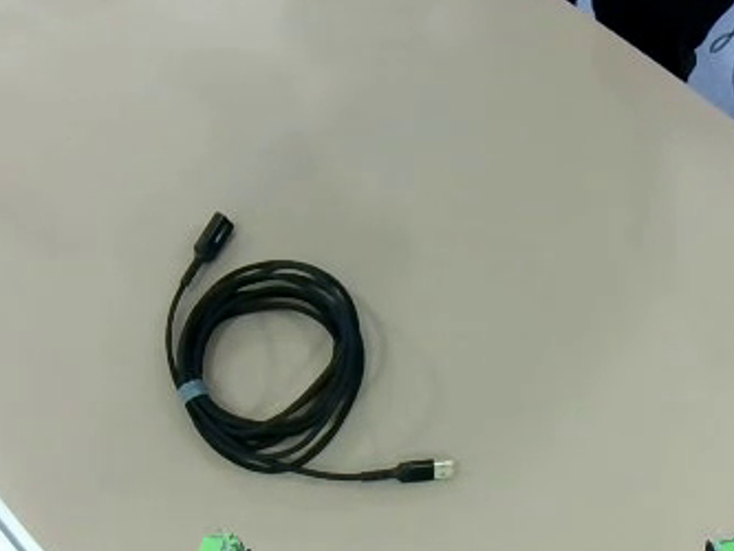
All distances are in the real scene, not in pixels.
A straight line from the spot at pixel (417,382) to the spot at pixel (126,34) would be 39.3 cm long.
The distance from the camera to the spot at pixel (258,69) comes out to 63.3 cm.
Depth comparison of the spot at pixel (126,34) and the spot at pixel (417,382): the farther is the spot at pixel (126,34).
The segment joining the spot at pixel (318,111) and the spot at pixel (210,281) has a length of 16.1 cm.
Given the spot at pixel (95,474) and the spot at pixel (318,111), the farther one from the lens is the spot at pixel (318,111).
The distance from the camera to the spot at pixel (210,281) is 55.1 cm.
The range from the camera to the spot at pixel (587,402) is 51.2 cm.
